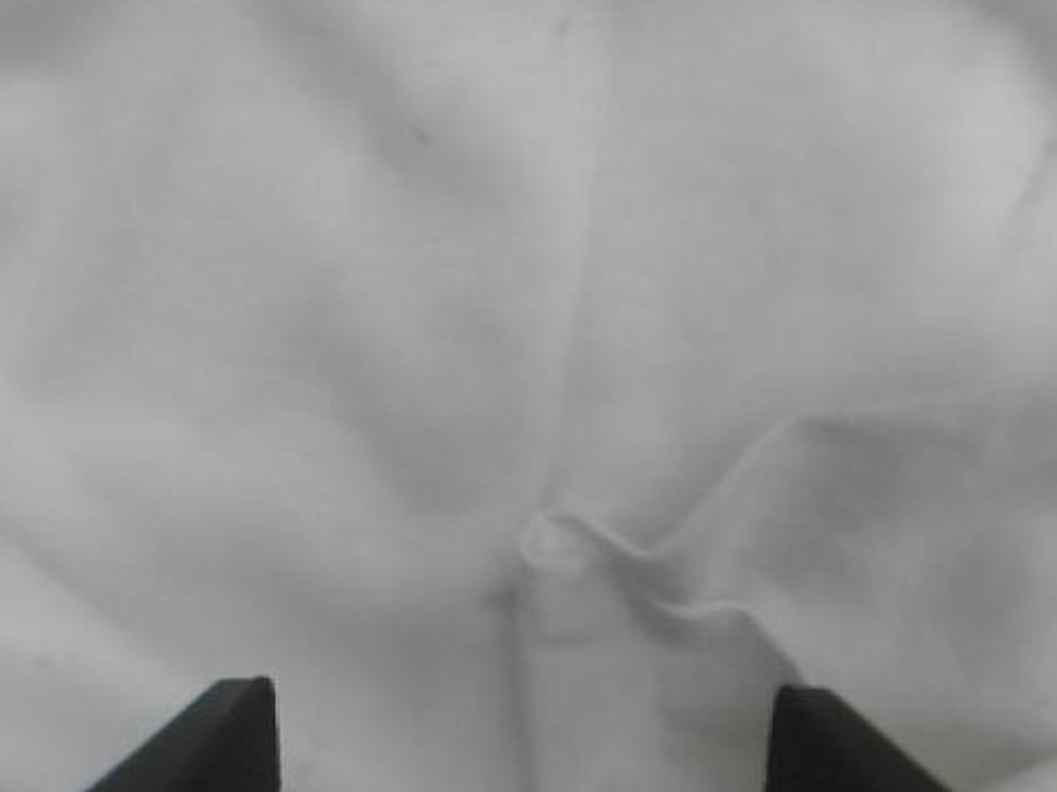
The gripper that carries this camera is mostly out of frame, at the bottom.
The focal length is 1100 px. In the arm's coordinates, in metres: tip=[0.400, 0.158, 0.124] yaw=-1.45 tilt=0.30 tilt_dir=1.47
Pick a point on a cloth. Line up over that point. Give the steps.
Cloth: pixel (330, 338)
Where the gripper would land: (598, 620)
Gap right in the image ≈ -0.040 m
Gap up in the image ≈ 0.038 m
Image right, in the arm's axes = (cos(yaw), sin(yaw)) = (cos(-1.45), sin(-1.45)) = (0.121, -0.993)
Image up, in the arm's axes = (-sin(yaw), cos(yaw)) = (0.993, 0.121)
Move = gap right × image right + gap up × image up = -0.040 × (0.121, -0.993) + 0.038 × (0.993, 0.121) = (0.033, 0.044) m
New position = tip + move = (0.400, 0.158) + (0.033, 0.044) = (0.433, 0.202) m
Distance to move = √(0.033² + 0.044²) = 0.055 m
Lined up already (within 0.02 m)? 0.055 ≥ 0.02, so no
